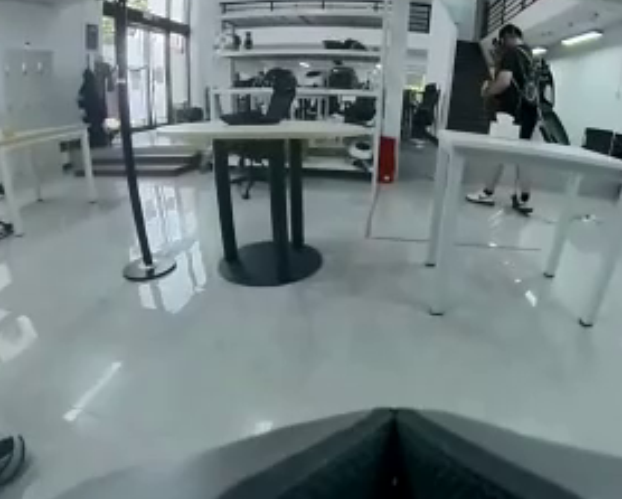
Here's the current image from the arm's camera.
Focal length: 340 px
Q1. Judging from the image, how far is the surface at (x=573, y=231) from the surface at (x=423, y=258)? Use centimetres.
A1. 155.8 cm or so.

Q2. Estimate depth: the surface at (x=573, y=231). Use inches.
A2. Maybe 88.4 in.

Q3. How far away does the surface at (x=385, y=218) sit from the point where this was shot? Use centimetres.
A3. I'd estimate 252.5 cm.

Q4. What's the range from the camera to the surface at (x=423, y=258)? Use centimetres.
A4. Approximately 186.0 cm.

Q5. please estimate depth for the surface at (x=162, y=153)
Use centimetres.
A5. It's 440.5 cm away.

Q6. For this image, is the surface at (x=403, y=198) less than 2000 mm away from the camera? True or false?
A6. false

